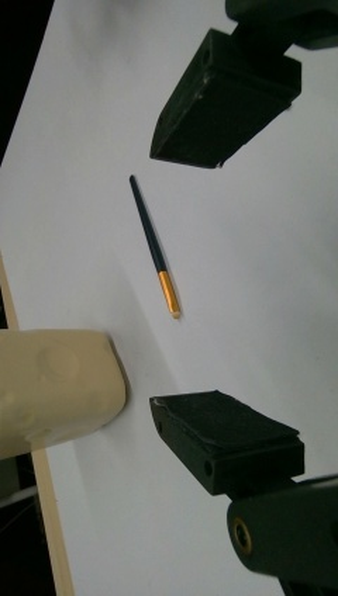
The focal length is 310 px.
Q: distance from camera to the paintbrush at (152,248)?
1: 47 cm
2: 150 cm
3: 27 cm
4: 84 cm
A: 3: 27 cm
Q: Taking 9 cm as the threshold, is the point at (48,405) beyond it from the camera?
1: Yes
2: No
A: 1: Yes
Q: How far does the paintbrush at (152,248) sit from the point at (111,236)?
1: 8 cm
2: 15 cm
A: 1: 8 cm
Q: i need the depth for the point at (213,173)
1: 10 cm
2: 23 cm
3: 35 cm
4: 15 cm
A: 2: 23 cm
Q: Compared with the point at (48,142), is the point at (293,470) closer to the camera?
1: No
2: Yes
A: 2: Yes
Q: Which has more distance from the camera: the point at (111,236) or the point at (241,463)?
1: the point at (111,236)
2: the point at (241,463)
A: 1: the point at (111,236)
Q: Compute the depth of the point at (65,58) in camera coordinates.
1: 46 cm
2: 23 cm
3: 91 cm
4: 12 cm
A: 1: 46 cm
